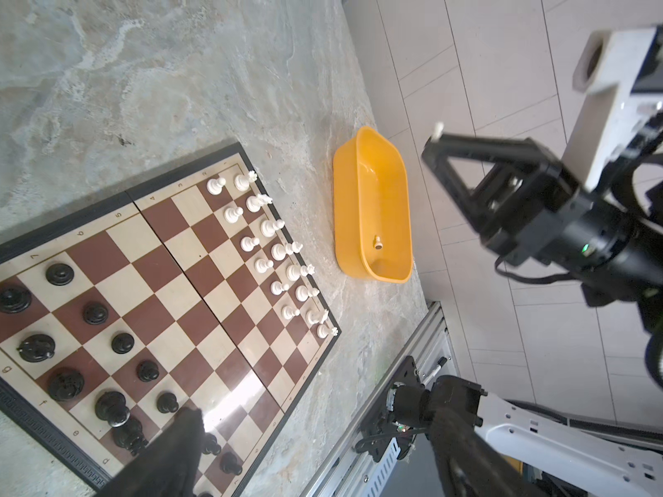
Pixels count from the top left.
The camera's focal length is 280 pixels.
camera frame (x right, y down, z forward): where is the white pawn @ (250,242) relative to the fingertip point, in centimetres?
[-7.8, -7.4, 22.8]

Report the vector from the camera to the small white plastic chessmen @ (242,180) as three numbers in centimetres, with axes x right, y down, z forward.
[-9.0, -9.3, 32.8]

